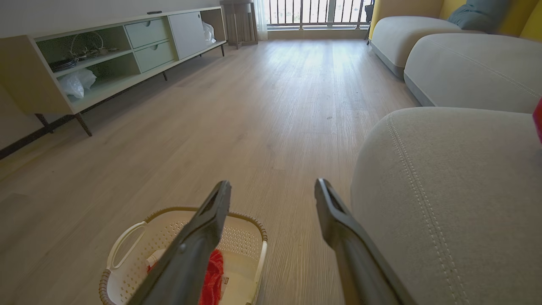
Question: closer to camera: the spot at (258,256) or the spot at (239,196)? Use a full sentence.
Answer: Of the spot at (258,256) and the spot at (239,196), nearest the camera position is the spot at (258,256).

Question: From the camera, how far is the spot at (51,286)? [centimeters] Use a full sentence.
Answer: The distance between the lens and the spot at (51,286) is 51.3 centimetres.

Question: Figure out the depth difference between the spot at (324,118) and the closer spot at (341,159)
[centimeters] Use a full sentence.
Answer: The range offset of the spot at (324,118) beyond the spot at (341,159) is 28.0 centimetres.

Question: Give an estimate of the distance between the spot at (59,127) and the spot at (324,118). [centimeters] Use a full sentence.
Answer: Between the spot at (59,127) and the spot at (324,118), the distance is 160.1 centimetres.

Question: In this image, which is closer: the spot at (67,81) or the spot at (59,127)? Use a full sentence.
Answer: Measured from the camera, the closer of the spot at (67,81) and the spot at (59,127) is the spot at (67,81).

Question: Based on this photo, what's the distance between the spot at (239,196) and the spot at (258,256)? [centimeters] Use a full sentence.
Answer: The estimated distance from the spot at (258,256) to the spot at (239,196) is 29.9 centimetres.

